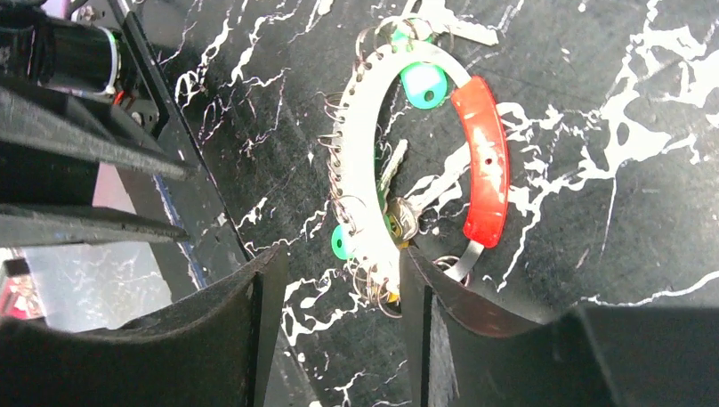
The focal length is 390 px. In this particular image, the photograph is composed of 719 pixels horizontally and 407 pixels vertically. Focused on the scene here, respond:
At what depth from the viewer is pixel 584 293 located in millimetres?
169

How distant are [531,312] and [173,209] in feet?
1.031

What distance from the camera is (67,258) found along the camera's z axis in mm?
530

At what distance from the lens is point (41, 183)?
19.2cm

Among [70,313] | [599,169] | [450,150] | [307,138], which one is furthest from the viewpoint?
[70,313]

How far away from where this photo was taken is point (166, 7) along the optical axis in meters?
0.339

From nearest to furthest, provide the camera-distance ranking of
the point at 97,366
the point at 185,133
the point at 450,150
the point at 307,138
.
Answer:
the point at 97,366 → the point at 450,150 → the point at 307,138 → the point at 185,133

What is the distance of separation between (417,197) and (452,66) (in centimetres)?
6.9

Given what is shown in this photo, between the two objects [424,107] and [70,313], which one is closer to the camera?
[424,107]

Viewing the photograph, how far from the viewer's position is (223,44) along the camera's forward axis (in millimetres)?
298

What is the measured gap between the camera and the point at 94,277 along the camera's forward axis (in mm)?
478

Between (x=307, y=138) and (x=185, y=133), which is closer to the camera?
(x=307, y=138)

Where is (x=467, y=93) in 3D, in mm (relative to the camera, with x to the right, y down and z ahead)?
(52, -53, 187)

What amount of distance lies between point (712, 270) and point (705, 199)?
2.7 cm

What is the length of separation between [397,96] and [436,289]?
14.6 centimetres

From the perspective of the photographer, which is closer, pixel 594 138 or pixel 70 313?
pixel 594 138

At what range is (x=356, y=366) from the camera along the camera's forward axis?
246mm

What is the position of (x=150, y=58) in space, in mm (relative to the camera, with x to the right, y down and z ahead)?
(-197, -137, 364)

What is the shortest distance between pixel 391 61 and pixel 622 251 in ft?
0.471

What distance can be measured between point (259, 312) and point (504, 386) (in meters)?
0.071

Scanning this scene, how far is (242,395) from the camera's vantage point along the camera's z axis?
8.9 cm

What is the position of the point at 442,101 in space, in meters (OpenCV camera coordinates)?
(0.043, -0.053, 0.200)

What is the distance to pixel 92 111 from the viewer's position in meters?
0.199
